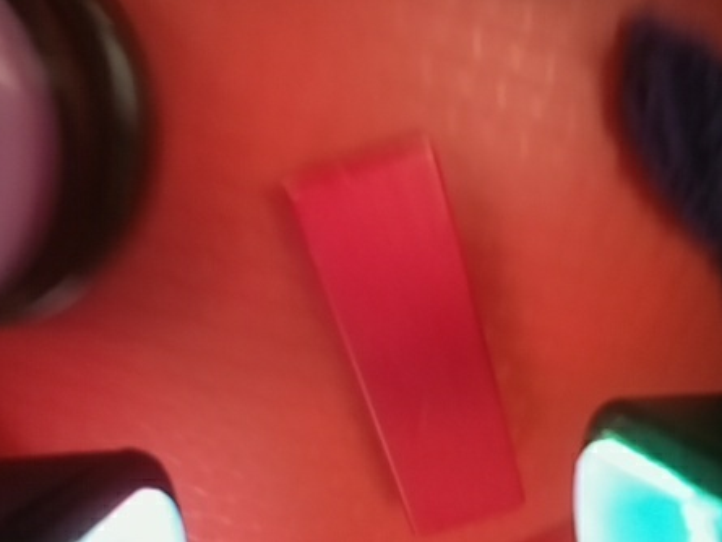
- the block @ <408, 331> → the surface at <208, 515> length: 75mm.
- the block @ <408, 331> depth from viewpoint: 122mm.
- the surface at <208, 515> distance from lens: 141mm.
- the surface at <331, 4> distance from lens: 111mm.
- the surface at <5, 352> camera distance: 126mm.
